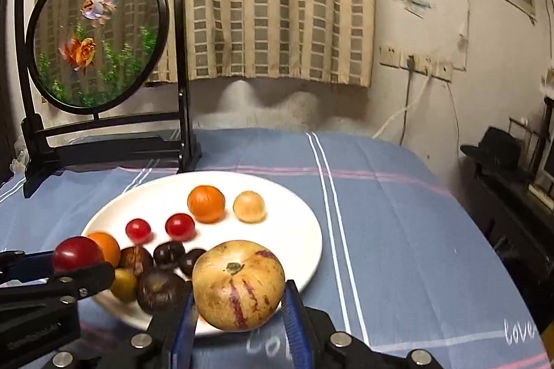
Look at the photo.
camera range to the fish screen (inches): 13.1
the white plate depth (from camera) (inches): 11.4
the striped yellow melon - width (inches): 1.4
